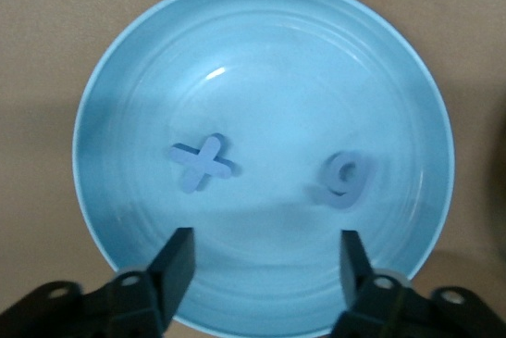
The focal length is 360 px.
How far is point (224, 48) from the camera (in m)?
0.193
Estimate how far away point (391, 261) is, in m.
0.200
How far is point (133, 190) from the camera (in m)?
0.205
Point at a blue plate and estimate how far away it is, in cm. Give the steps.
Location: (261, 115)
Endpoints: (105, 256), (416, 54)
Apparent size = sqrt((416 - 105)**2 + (256 - 54)**2) = 371 px
True size ~ 19.4 cm
Depth = focal length * true size / apparent size = 360 * 19.4 / 371 = 18.8 cm
